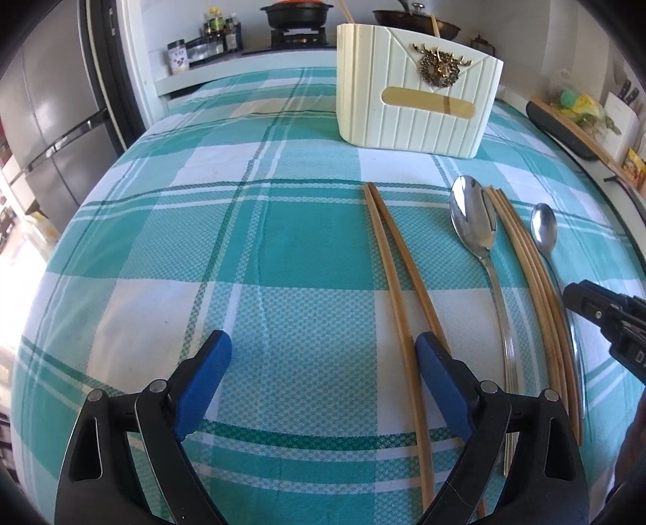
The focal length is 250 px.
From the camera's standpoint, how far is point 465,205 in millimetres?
150

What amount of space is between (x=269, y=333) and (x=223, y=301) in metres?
0.033

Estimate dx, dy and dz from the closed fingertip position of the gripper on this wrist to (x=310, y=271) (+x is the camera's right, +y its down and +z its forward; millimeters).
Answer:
(-6, -32, 9)

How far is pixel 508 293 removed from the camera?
4.98 inches

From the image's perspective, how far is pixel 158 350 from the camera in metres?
0.109

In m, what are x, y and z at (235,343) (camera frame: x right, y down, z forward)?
(-0.042, 0.037, 0.115)

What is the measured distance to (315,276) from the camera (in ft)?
0.451

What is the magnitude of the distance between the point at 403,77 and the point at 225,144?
0.632 feet

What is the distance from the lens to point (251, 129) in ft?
0.839

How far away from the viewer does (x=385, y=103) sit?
18.2 centimetres

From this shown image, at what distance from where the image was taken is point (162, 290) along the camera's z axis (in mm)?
131

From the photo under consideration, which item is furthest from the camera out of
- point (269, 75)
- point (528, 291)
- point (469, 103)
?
point (269, 75)

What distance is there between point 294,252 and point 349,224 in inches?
1.64

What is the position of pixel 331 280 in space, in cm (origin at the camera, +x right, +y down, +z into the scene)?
(0.6, 0.7, 13.6)

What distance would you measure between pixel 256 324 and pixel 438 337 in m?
0.092

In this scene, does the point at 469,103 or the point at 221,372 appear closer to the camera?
the point at 221,372

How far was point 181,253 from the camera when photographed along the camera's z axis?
149 mm

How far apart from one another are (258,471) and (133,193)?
0.263 meters

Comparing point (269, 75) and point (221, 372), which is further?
point (269, 75)

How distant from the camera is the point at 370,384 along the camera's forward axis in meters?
0.103

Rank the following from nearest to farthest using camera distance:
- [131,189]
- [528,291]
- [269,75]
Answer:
1. [528,291]
2. [131,189]
3. [269,75]

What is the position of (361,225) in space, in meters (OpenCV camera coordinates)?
(0.027, -0.027, 0.160)

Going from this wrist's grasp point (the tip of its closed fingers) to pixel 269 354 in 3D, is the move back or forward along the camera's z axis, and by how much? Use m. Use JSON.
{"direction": "back", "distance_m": 0.018}

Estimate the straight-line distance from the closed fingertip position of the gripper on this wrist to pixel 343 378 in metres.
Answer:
0.032

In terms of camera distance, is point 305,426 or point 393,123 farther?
point 393,123

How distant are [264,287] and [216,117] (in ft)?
1.021

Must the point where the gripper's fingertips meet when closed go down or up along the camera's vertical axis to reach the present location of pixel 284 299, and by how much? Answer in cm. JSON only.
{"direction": "up", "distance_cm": 1.8}
